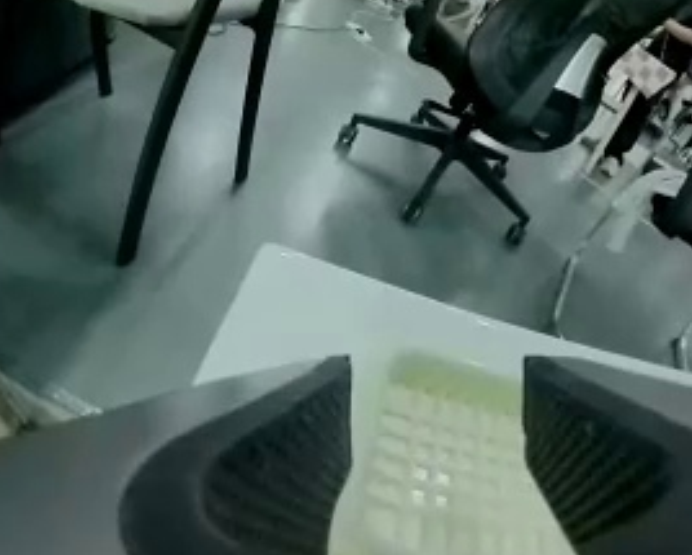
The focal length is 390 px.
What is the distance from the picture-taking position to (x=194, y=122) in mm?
994

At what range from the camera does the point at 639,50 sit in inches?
49.90

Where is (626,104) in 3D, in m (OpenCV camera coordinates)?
(1.464, -0.859, 1.555)

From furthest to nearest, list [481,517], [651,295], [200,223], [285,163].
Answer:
[651,295] → [285,163] → [200,223] → [481,517]

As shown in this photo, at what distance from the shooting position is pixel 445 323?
188 millimetres

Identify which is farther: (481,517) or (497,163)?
(497,163)

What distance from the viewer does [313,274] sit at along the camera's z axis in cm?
18.3

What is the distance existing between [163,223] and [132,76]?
59.8cm

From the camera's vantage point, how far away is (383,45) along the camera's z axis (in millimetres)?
2114

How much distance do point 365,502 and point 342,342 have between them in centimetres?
6.2

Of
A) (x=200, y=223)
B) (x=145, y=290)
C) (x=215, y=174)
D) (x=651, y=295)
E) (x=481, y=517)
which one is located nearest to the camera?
(x=481, y=517)

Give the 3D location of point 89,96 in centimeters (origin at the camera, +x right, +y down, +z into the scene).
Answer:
(-69.1, -41.7, 89.4)

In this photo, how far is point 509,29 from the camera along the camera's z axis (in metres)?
0.675

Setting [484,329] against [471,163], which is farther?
[471,163]

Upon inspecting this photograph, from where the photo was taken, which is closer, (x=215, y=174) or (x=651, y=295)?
(x=215, y=174)

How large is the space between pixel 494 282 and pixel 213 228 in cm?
68.2

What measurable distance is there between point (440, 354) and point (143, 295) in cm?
60.3

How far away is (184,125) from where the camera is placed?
3.182 feet

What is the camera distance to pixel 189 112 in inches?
39.96

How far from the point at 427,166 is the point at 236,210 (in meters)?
0.697

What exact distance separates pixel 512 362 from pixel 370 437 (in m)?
0.082

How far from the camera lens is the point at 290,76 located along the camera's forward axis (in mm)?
1376

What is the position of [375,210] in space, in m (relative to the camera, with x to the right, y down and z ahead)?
(0.074, -0.173, 1.013)
